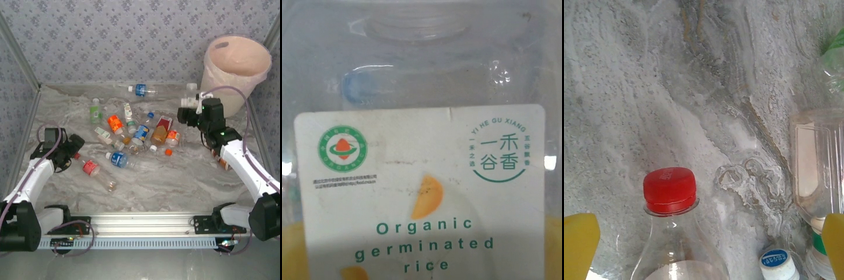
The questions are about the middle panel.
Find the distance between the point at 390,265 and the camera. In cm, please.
Looking through the camera, the point at 390,265 is about 8.2 centimetres away.
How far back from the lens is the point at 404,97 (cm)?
The point at 404,97 is at a depth of 33.3 centimetres.
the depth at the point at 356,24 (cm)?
The range from the camera to the point at 356,24 is 39.5 centimetres.
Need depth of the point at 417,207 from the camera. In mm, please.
The estimated depth of the point at 417,207 from the camera is 84 millimetres.
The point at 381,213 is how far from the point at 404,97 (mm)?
As the crow flies, the point at 404,97 to the point at 381,213 is 265 millimetres.
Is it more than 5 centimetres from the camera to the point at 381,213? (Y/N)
Y
